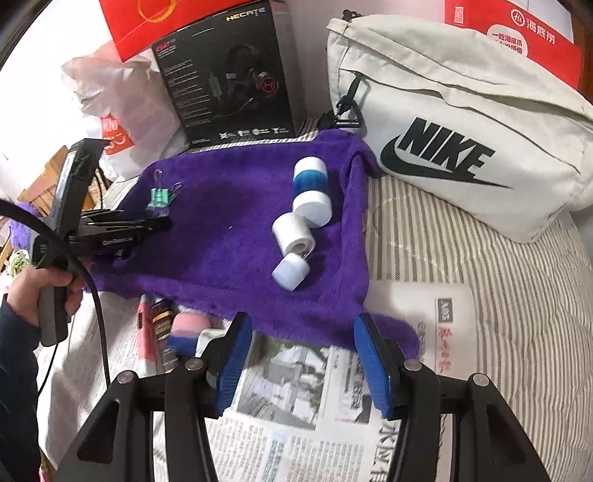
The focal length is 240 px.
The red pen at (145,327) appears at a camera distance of 18.5 cm.
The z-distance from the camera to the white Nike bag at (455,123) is 16.5 cm.
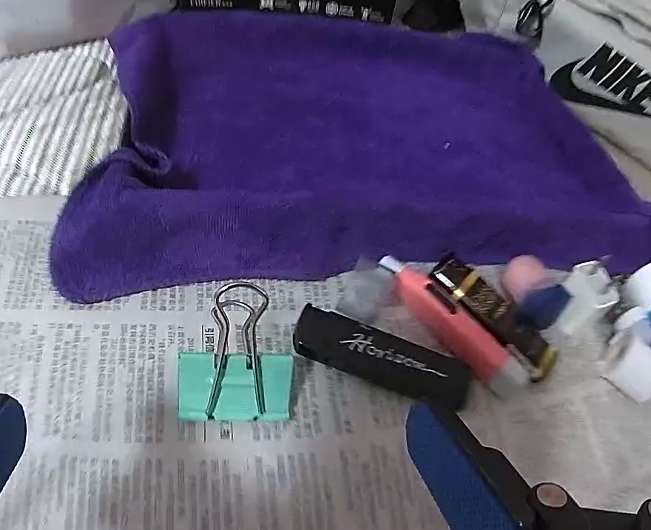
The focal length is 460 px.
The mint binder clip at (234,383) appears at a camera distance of 15.8 cm.
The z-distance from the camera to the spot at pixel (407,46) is 34.6 cm.
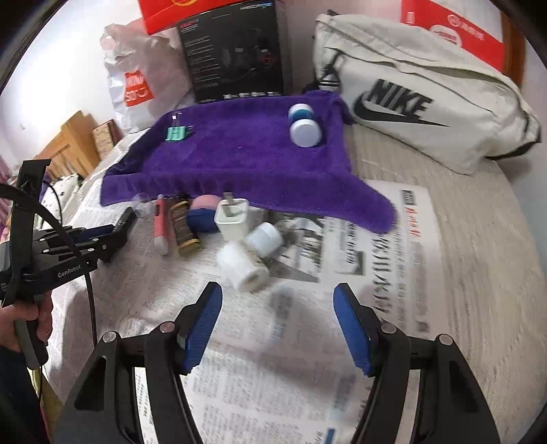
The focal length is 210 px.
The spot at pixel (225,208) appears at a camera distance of 17.8 cm.
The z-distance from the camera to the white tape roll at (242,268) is 14.3 cm.
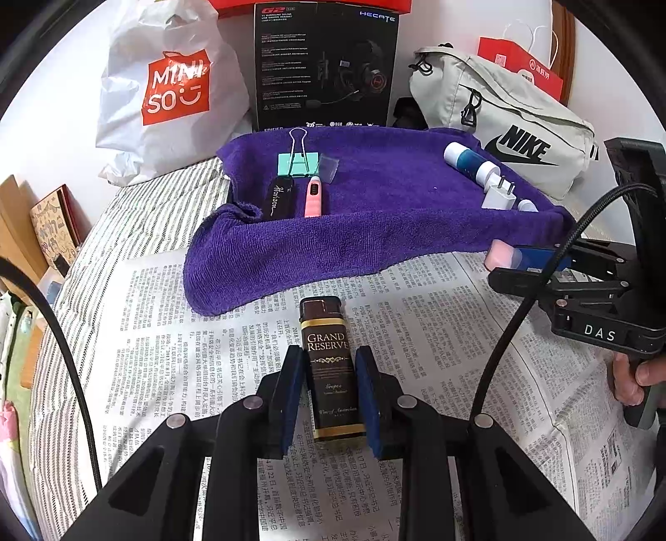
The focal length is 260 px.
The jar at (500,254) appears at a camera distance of 16.3 cm.
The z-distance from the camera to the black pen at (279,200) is 19.3 cm.
